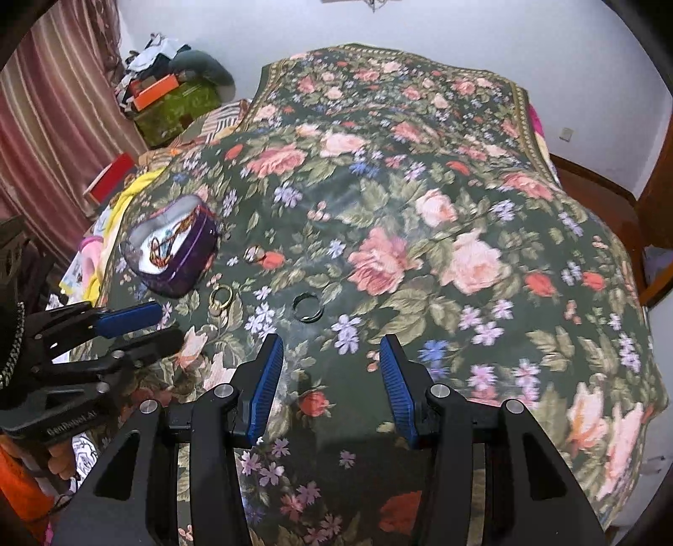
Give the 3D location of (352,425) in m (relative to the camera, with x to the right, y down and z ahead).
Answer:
(0.013, 0.078, 0.122)

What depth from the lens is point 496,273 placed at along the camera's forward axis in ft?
0.448

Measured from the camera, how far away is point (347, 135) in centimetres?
27.5

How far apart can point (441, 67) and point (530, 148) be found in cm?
32.1

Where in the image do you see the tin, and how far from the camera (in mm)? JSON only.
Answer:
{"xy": [176, 248], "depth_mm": 196}

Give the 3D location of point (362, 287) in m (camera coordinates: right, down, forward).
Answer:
(0.025, 0.007, 0.188)

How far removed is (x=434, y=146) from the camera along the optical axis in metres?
0.326

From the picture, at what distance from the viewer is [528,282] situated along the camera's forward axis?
4.75 inches

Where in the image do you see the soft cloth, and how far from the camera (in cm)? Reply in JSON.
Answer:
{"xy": [442, 189], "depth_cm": 19.9}

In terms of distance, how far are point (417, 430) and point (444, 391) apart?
1.8cm

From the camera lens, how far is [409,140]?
0.298 metres

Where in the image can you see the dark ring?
[308,307]

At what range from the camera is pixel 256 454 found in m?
0.125

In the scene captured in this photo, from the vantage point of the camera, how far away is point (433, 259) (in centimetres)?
17.0

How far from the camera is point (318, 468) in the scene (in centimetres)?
11.2

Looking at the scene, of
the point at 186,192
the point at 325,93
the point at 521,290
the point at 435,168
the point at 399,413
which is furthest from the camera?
the point at 325,93

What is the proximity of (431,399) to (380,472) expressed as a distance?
6.4 cm

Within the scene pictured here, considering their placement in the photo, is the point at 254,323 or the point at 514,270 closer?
the point at 514,270

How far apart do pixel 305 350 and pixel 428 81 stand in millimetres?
662

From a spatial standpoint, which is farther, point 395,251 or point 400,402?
point 395,251
